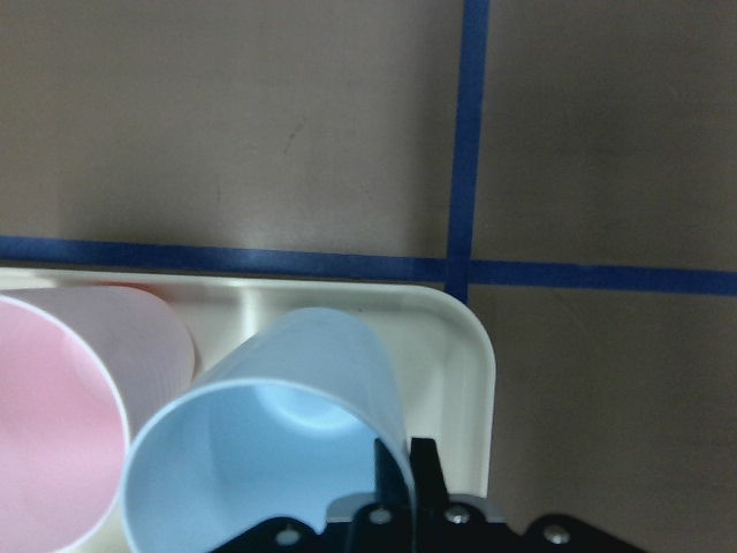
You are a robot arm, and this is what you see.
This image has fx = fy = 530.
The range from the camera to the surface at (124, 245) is 23 centimetres.
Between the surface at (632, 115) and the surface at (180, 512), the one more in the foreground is the surface at (180, 512).
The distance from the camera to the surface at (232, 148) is 22 centimetres.
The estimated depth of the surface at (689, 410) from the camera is 24 centimetres.
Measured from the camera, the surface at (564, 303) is 23 centimetres away.
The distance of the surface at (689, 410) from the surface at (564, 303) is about 8 centimetres.
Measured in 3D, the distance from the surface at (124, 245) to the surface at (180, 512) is 12 centimetres.
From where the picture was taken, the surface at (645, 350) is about 23 centimetres away.
